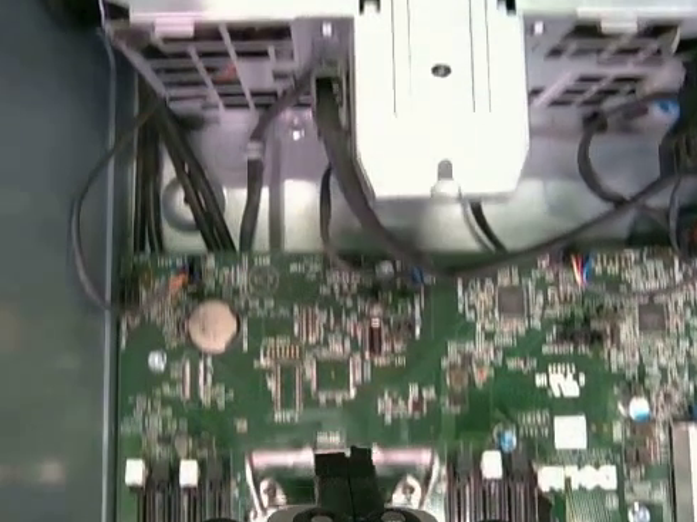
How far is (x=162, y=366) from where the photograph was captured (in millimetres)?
229

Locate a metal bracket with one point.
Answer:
(444,67)

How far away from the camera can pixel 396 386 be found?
23.4 centimetres

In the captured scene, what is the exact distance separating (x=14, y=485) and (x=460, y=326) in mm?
167

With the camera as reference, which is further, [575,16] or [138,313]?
[138,313]

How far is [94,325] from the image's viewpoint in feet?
0.69

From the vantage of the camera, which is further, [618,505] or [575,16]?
[618,505]

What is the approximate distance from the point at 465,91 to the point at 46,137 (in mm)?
131

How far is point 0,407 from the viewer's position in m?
0.15

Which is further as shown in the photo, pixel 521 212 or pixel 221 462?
pixel 521 212

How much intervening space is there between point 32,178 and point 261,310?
3.99 inches

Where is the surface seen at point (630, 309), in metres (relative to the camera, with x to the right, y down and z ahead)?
(0.116, 0.020, 0.240)

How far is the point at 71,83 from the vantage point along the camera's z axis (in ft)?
0.63

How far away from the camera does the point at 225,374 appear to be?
0.23m

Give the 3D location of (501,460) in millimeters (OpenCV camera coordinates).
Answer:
(58, 76, 221)

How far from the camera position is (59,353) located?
183 millimetres

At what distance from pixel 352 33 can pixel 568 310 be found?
0.15m

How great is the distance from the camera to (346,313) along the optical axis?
235 millimetres
